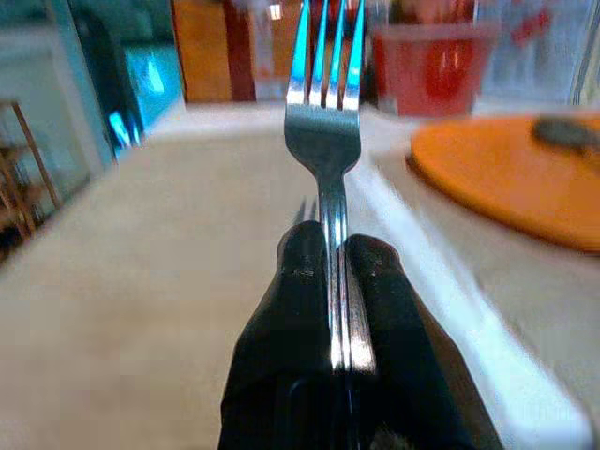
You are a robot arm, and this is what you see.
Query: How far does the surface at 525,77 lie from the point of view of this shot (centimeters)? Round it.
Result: It's roughly 42 cm from the lens.
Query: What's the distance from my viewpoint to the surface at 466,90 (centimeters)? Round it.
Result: Roughly 38 cm.
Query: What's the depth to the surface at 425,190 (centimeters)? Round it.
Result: Close to 24 cm.
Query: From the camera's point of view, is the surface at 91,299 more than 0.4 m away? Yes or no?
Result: No
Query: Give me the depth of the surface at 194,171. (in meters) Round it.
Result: That's 0.28 m.
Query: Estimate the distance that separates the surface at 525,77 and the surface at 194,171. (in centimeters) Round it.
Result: 38 cm
